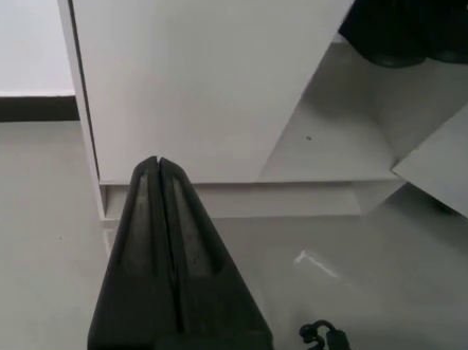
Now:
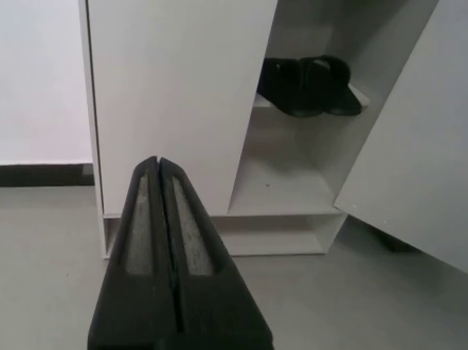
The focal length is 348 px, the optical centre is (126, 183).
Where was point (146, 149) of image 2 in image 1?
[155, 110]
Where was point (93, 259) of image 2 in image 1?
[89, 221]
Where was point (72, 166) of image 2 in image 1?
[60, 99]
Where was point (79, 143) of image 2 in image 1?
[69, 71]
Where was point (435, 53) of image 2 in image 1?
out of view
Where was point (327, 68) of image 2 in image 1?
out of view
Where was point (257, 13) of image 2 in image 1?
out of view
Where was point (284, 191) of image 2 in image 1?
[330, 149]
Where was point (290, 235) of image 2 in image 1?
[325, 194]
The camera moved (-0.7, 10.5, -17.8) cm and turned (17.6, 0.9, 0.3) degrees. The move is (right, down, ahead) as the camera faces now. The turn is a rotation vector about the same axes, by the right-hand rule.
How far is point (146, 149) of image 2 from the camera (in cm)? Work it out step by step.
Match in image 1: (155, 110)
Lens distortion: small
With the camera's turn undone = (155, 110) rotated by (-17.6, -0.9, -0.3) degrees = (149, 218)
Shift in y = 218 - 149 = 69 px
Pixels from centre = 218 - 183 = 35 px
Depth = (focal length * move down - pixels from centre * move ahead) / shift = (348 * 10.5 - 35 * (-17.8)) / 69 = (3654 - (-623)) / 69 = 4277 / 69 = 62.0 cm
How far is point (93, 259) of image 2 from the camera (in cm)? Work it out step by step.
Match in image 1: (89, 221)
Lens distortion: small
With the camera's turn undone = (89, 221) rotated by (-17.6, -0.9, -0.3) degrees = (80, 337)
Shift in y = 337 - 259 = 78 px
Pixels from centre = 337 - 183 = 154 px
Depth = (focal length * move down - pixels from centre * move ahead) / shift = (348 * 10.5 - 154 * (-17.8)) / 78 = (3654 - (-2741.2)) / 78 = 6395.2 / 78 = 82.0 cm
